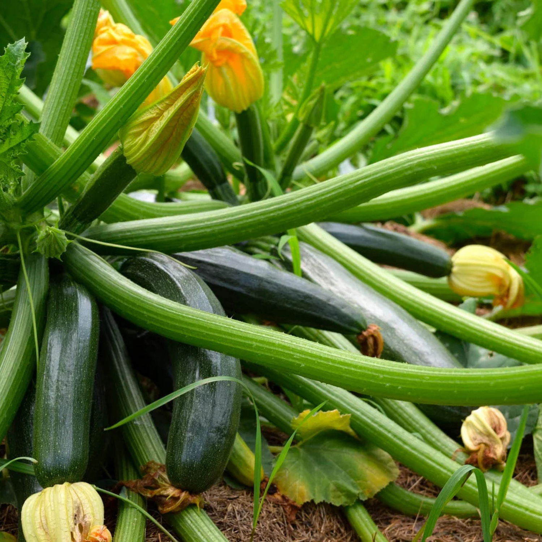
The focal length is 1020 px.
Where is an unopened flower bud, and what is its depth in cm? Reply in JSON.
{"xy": [163, 126], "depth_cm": 77.7}
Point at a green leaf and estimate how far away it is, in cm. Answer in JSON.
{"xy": [440, 123], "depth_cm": 129.7}
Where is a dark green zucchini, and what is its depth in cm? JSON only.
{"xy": [192, 365], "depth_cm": 82.8}
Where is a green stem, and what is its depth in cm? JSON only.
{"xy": [300, 202], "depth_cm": 86.5}
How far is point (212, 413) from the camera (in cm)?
79.7
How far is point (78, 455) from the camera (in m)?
0.763
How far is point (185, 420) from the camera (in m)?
0.797
